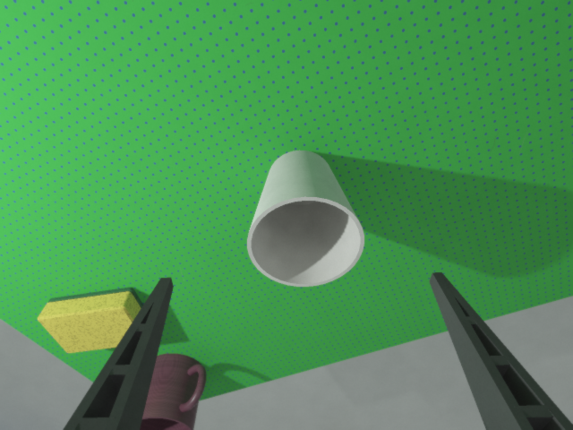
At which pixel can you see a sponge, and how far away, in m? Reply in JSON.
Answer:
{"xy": [90, 318], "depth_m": 0.421}

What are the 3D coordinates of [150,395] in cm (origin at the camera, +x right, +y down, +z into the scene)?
(-17.1, 22.7, 46.8)

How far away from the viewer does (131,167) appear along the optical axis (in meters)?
0.345

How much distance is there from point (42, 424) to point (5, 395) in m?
0.283

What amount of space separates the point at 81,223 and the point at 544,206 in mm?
474

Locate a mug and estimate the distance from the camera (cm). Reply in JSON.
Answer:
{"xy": [174, 393], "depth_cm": 47.1}

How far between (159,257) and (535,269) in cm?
42.9

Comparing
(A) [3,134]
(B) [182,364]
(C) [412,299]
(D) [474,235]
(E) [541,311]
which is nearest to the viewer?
(A) [3,134]

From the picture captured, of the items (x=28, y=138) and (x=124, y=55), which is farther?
(x=28, y=138)

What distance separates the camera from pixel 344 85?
303 mm

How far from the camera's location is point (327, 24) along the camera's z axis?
0.277m

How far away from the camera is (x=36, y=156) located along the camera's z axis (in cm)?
33.7

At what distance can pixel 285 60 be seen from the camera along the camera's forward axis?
29.1 centimetres

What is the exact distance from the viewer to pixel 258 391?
171.8 cm

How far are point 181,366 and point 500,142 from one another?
46.2 cm

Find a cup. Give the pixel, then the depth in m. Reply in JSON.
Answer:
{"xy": [303, 227], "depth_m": 0.345}

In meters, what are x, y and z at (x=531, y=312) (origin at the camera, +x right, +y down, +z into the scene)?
(0.931, 0.369, 1.411)

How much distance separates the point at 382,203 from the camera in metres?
0.372

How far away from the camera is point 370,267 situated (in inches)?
16.68

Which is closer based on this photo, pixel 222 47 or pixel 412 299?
pixel 222 47
